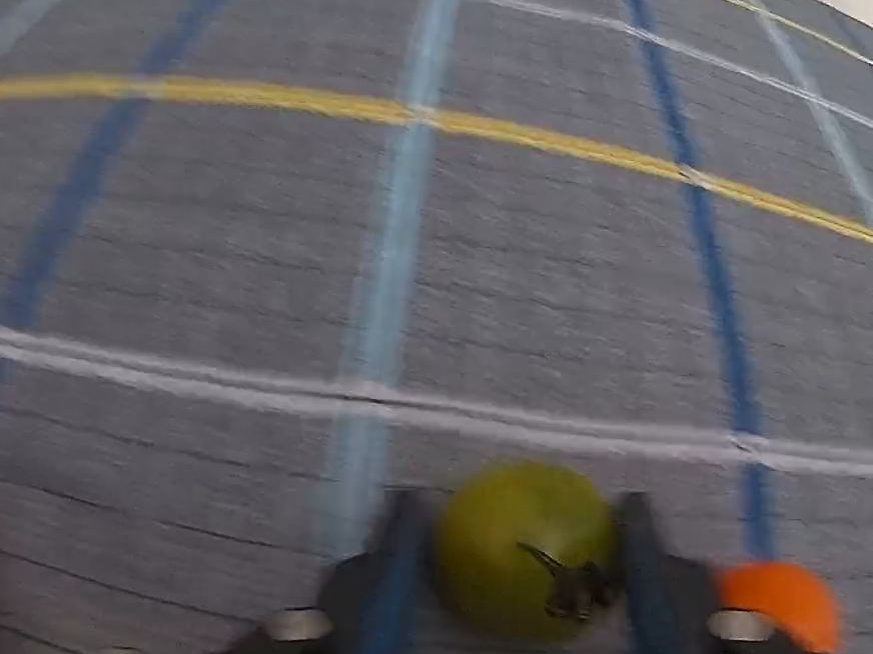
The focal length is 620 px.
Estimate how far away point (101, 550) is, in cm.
10.6
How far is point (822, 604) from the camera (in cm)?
11.0
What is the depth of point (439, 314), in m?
0.160
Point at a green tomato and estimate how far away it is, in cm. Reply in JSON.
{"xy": [525, 551], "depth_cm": 10.3}
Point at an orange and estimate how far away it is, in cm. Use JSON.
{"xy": [788, 601], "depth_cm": 10.9}
